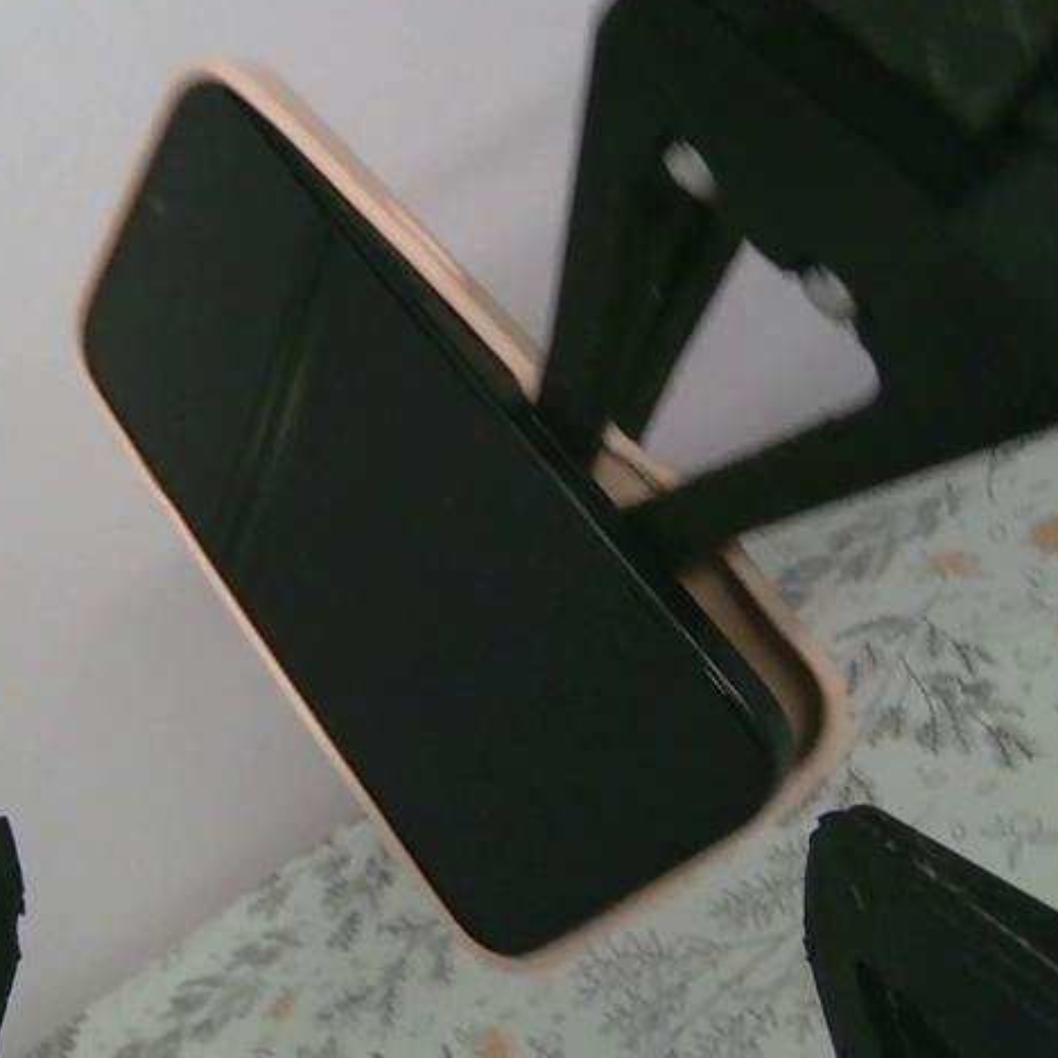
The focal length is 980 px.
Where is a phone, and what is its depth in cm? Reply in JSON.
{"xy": [554, 729], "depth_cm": 14.0}
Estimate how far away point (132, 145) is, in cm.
33.8
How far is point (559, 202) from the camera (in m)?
0.39
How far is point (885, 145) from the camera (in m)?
0.09
